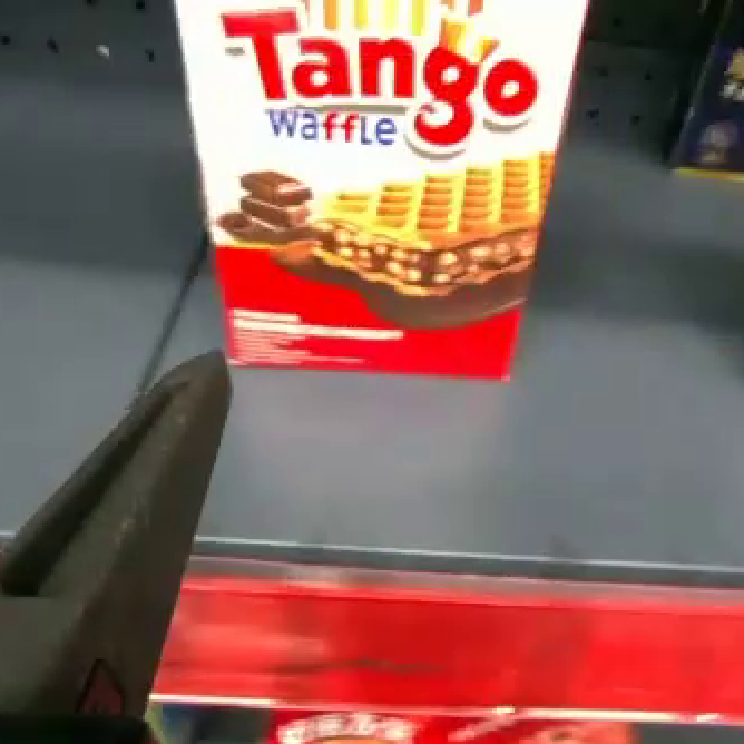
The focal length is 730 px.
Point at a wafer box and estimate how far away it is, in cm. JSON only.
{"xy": [377, 190], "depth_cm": 21.0}
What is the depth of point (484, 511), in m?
0.225
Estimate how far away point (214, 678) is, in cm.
20.7
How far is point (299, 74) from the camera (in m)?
0.186
